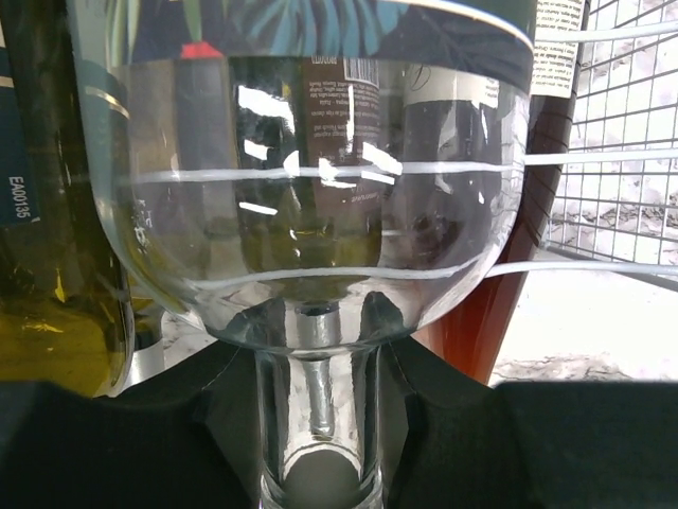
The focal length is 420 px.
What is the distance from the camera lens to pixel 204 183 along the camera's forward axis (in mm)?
66

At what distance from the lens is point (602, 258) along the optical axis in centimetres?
27.6

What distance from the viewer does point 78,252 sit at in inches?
3.71

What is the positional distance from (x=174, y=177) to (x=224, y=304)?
2.5 cm

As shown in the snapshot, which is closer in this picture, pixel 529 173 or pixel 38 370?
pixel 38 370

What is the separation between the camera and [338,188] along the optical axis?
0.067 m

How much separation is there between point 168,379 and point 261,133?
50 millimetres

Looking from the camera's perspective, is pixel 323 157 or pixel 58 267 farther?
pixel 58 267

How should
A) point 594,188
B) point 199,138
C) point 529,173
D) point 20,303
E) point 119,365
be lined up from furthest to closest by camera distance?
point 594,188 > point 529,173 > point 119,365 > point 20,303 > point 199,138

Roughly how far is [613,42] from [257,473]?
0.299 m

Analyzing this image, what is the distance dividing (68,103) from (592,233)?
290mm

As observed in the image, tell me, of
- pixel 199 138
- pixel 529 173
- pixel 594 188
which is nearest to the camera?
pixel 199 138

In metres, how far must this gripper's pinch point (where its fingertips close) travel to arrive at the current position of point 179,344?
0.145

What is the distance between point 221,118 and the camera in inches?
2.44

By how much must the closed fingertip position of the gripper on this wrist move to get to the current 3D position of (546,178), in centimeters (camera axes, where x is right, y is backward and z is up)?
(9.8, -3.6, 5.5)

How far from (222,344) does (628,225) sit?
0.927 ft

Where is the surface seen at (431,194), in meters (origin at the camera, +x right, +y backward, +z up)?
(0.016, -0.073, 0.011)

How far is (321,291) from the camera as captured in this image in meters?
0.076

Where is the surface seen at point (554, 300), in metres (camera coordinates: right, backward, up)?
(0.143, -0.278, -0.028)

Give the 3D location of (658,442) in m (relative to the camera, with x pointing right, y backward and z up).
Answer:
(0.024, -0.031, -0.014)

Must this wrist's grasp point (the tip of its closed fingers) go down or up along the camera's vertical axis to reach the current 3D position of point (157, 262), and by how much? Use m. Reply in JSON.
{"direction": "up", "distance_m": 0.018}

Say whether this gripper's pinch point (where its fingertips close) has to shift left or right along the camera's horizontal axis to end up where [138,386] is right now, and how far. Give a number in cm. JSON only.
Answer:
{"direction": "left", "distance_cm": 3.1}

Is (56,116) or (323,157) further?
(56,116)

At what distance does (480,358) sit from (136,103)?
20.6 cm

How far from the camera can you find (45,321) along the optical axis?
0.090m

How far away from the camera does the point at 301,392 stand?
102mm

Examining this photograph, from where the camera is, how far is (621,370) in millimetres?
295
